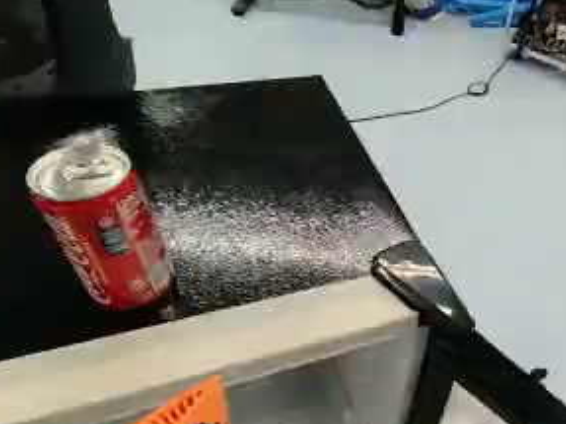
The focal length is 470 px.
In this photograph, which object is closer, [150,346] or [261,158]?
[150,346]

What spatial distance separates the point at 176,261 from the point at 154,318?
5.6 cm

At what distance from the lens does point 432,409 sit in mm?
385

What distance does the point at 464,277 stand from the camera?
4.710ft

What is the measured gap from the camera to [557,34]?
2363 mm

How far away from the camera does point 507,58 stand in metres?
2.601

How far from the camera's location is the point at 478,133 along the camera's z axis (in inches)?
81.31

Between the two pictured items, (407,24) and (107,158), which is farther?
(407,24)

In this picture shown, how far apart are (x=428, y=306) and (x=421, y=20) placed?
2992 mm

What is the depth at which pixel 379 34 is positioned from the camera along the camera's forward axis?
281.9 cm

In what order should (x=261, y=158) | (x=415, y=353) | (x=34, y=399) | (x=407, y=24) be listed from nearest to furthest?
(x=34, y=399) < (x=415, y=353) < (x=261, y=158) < (x=407, y=24)

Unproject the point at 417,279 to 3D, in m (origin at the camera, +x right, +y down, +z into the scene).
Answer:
(0.105, 0.052, 0.361)

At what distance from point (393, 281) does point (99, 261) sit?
7.95 inches

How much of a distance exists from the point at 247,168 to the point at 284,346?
0.701 feet

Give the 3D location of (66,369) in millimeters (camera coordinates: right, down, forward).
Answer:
(-137, 105, 341)

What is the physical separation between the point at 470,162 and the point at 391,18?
4.719ft

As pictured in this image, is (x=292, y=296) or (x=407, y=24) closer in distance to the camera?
(x=292, y=296)

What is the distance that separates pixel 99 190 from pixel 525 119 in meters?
2.258

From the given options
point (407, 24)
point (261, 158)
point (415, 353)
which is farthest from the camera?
point (407, 24)

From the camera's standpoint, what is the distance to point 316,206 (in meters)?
0.452

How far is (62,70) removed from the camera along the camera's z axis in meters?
0.797

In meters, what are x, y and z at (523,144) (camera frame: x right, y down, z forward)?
(1.058, -0.312, 1.983)

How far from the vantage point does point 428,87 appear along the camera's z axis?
237.2cm
